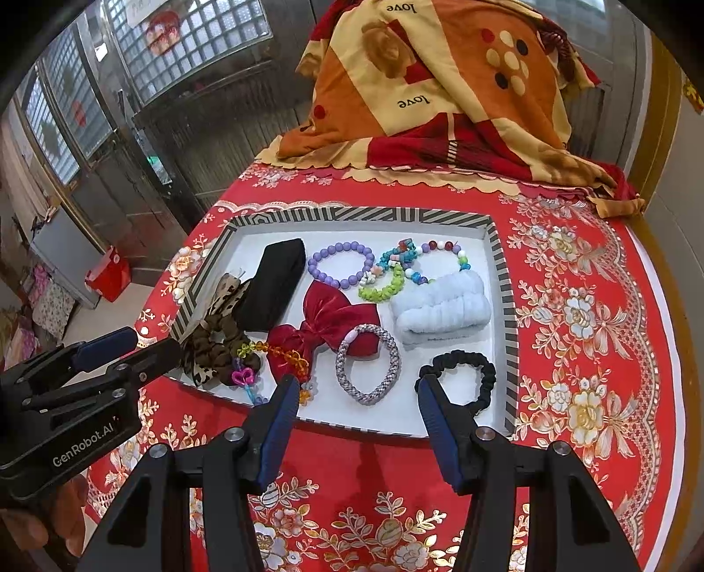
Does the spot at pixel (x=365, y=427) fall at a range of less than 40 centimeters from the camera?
yep
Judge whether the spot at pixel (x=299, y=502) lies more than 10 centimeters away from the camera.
yep
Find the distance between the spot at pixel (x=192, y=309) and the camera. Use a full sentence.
The distance from the camera to the spot at pixel (x=192, y=309) is 27.4 centimeters.
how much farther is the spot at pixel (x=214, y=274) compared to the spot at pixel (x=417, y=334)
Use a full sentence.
The spot at pixel (x=214, y=274) is more remote from the camera than the spot at pixel (x=417, y=334) by 8.9 centimeters.
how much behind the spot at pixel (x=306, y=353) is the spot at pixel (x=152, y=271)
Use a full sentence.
The front-to-back separation from the spot at pixel (x=306, y=353) back to the spot at pixel (x=152, y=271) is 144.3 centimeters.
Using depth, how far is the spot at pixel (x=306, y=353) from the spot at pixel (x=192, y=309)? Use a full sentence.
The estimated distance from the spot at pixel (x=192, y=309) to the spot at pixel (x=306, y=353) is 15.8 centimeters.
